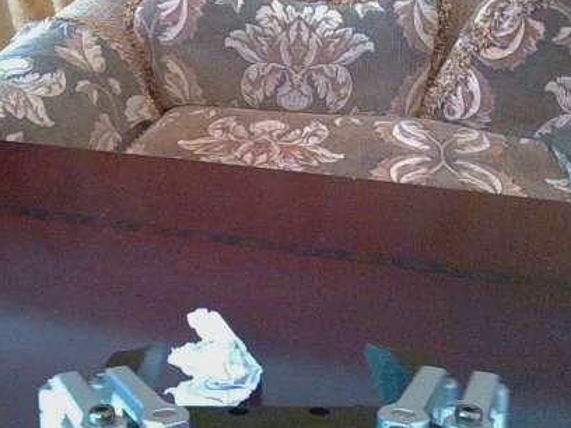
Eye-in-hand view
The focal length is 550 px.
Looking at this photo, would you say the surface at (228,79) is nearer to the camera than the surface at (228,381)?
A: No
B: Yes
A
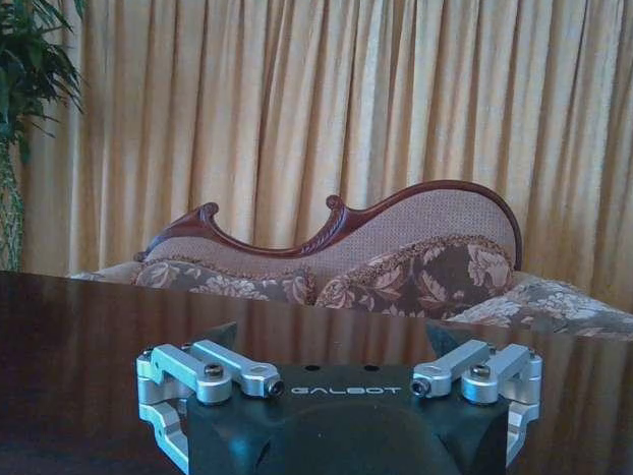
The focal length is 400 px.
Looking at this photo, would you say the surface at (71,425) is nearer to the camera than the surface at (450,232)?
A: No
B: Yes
B
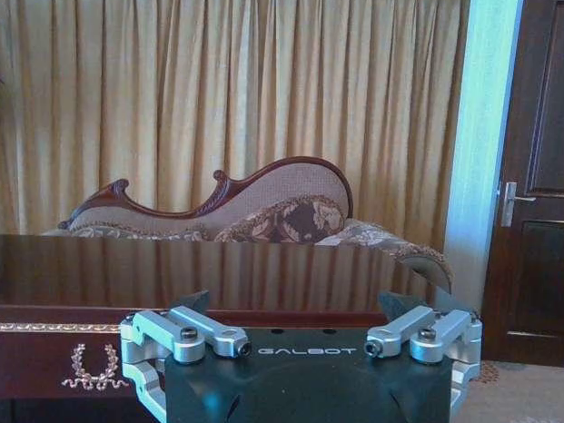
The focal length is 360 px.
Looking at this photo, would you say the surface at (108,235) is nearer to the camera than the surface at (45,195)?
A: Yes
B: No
A
